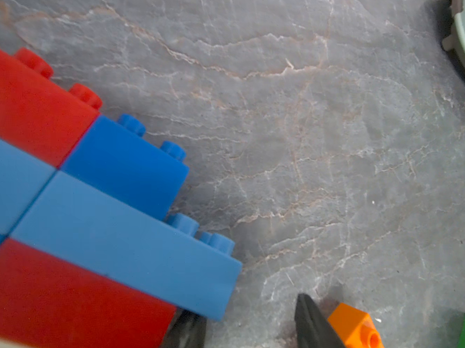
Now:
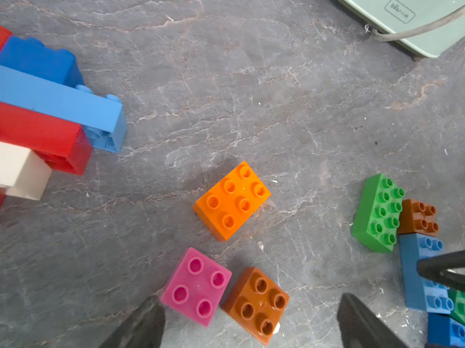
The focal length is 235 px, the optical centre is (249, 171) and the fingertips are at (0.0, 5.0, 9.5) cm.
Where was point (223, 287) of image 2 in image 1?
out of view
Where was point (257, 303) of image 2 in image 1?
out of view
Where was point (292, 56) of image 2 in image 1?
[411, 135]
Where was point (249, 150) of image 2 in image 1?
[356, 274]
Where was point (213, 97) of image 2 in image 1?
[326, 190]
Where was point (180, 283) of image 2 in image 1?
out of view
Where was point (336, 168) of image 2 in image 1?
[439, 299]
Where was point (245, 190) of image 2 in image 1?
out of view
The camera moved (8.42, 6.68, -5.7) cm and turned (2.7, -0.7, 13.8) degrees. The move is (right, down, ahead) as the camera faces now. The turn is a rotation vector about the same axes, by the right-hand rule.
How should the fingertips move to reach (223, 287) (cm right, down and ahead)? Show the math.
Same point in image 1: out of view, so can't triangulate
Depth by eye ≈ 14.2 cm
Right of the camera ≈ -1.6 cm
Down from the camera ≈ 6.6 cm
From the fingertips = (right, down, depth) - fingertips = (-1.6, 6.6, 14.2) - (0.0, 5.0, 9.5) = (-1.6, 1.6, 4.7) cm
If I closed now, would that point be between the fingertips? no
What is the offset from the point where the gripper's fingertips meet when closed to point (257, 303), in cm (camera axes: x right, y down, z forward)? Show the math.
Same point in image 1: out of view, so can't triangulate
Depth by eye ≈ 15.2 cm
Right of the camera ≈ 0.5 cm
Down from the camera ≈ 8.0 cm
From the fingertips = (right, down, depth) - fingertips = (0.5, 8.0, 15.2) - (0.0, 5.0, 9.5) = (0.5, 3.0, 5.7) cm
If I closed now, would that point be between the fingertips? no
